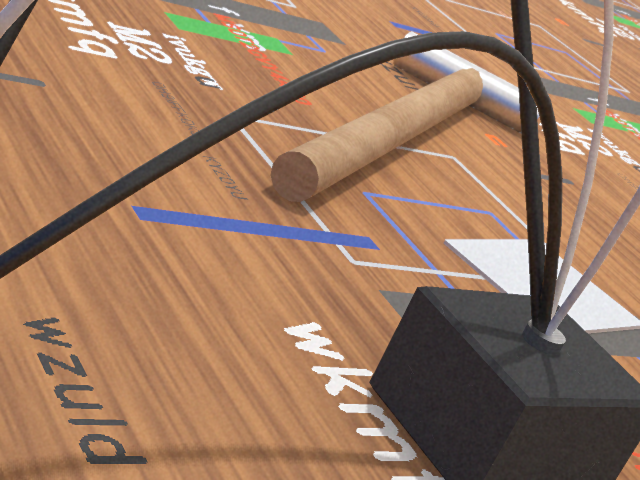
**From the camera, how far is the hammer seen at column 396, row 122? Answer in a sentence.**
Seen from the camera, the hammer seen at column 396, row 122 lies at a depth of 70.7 cm.

**closest to cam between the spot at pixel column 608, row 411 and the spot at pixel column 475, row 96? Answer in a sentence.**
In the comparison between the spot at pixel column 608, row 411 and the spot at pixel column 475, row 96, the closer to the camera is the spot at pixel column 608, row 411.

**Find out if the spot at pixel column 453, row 77 is farther than 170 cm from the camera**
No

**Work out how far the spot at pixel column 473, row 329 is from the camera's viewpoint. Answer in a sentence.**
The camera is separated from the spot at pixel column 473, row 329 by 44.7 cm.

**How much farther from the camera is the spot at pixel column 203, row 25 than the spot at pixel column 11, row 67? Answer in a sentence.**
Relative to the spot at pixel column 11, row 67, the spot at pixel column 203, row 25 is further back by 18.7 cm.

**Depth of the spot at pixel column 569, row 423 from the viewer? Answer in a sentence.**
The spot at pixel column 569, row 423 appears at a camera distance of 43.5 cm.

**distance from the spot at pixel column 11, row 67 to the hammer seen at column 396, row 122? Answer in a sentence.**
The segment joining the spot at pixel column 11, row 67 and the hammer seen at column 396, row 122 has a length of 21.4 cm.

